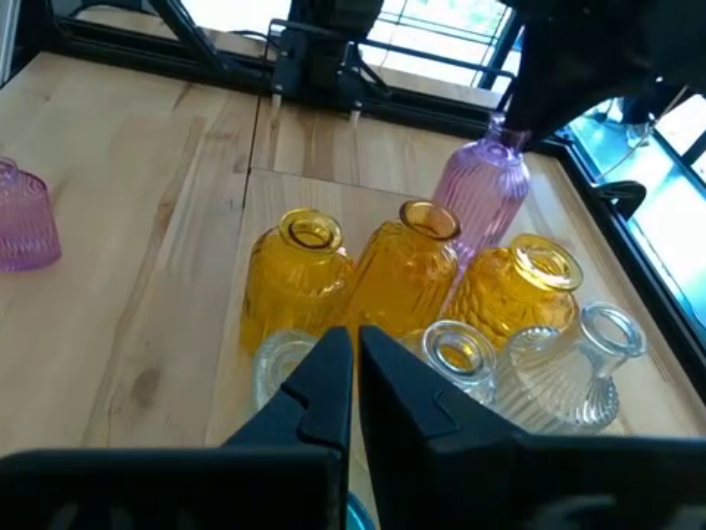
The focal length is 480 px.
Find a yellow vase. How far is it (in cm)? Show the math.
Location: (405, 274)
Edge pixels: (361, 258), (444, 296)
Size in the image = √((444 - 361)² + (296 - 258)²) = 91 px
Physical size ≈ 5.3 cm
Distance from the camera = focal length · physical size / size in the image = 480 · 5.3 / 91 = 28.0 cm
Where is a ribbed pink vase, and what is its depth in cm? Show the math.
Location: (483, 186)
Edge pixels: (443, 175), (514, 215)
Size in the image = √((514 - 443)² + (215 - 175)²) = 81 px
Physical size ≈ 5.7 cm
Distance from the camera = focal length · physical size / size in the image = 480 · 5.7 / 81 = 33.8 cm
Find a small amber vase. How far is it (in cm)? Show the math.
Location: (300, 262)
Edge pixels: (247, 276), (346, 292)
Size in the image = √((346 - 247)² + (292 - 276)²) = 100 px
Physical size ≈ 5.7 cm
Distance from the camera = focal length · physical size / size in the image = 480 · 5.7 / 100 = 27.4 cm
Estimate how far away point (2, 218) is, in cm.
34.0
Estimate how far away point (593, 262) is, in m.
0.538
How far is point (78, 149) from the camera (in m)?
0.492
